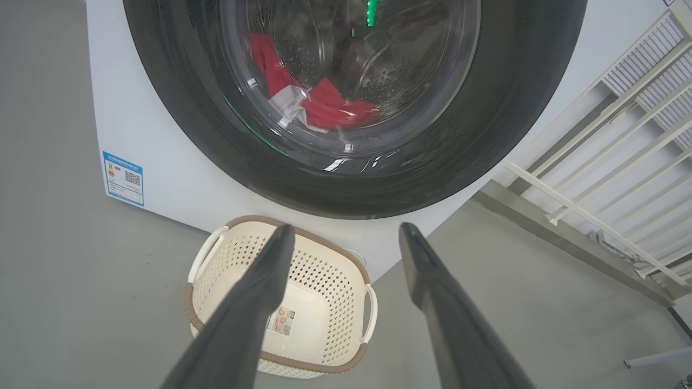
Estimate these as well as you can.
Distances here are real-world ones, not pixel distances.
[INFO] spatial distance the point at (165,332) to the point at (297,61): 49.4 cm
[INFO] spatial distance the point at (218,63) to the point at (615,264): 239.0 cm
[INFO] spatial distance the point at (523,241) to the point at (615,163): 64.3 cm
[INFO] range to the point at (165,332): 43.0 cm
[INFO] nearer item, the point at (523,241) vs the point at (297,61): the point at (297,61)
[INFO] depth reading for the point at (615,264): 164.2 cm
